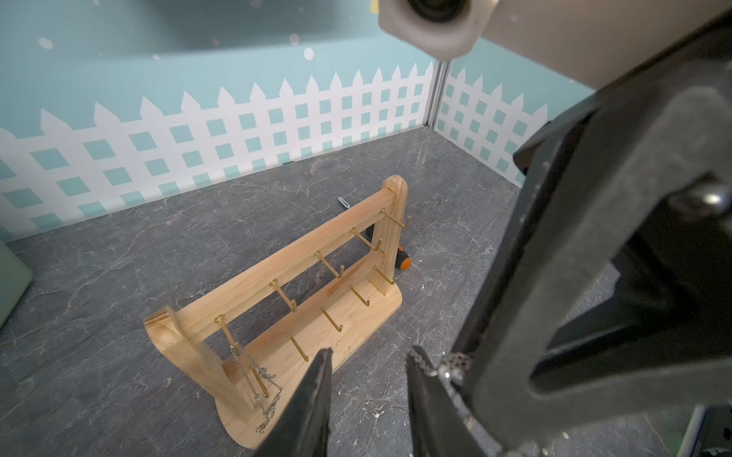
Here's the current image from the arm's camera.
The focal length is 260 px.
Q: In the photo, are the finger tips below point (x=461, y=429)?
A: no
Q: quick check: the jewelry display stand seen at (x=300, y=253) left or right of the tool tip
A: left
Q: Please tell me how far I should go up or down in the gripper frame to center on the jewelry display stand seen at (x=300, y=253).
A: 0.025m down
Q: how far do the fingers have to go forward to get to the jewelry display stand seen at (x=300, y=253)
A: about 0.109m
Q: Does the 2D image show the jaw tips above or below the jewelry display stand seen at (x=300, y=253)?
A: below
